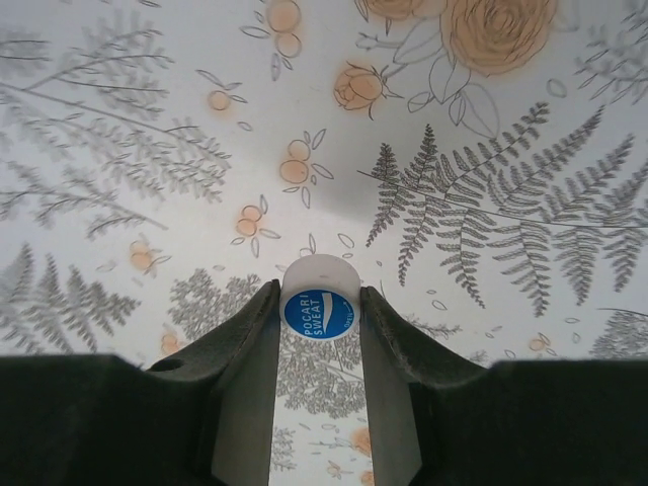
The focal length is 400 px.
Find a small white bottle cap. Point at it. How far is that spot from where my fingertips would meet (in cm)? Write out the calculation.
Where the fingertips would meet: pixel (321, 292), depth ≈ 14.9 cm
Small white bottle cap: pixel (320, 288), depth ≈ 13.0 cm
Forward = object depth - fingertip depth = 13.0 - 14.9 = -1.9 cm
Right of the fingertips ≈ 0.0 cm
Down from the fingertips ≈ -0.4 cm
Distance = √(forward² + right² + down²) = √((-1.9)² + 0.0² + (-0.4)²) = 1.9 cm
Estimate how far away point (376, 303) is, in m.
0.121
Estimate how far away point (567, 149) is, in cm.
16.4
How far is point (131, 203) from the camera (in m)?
0.191
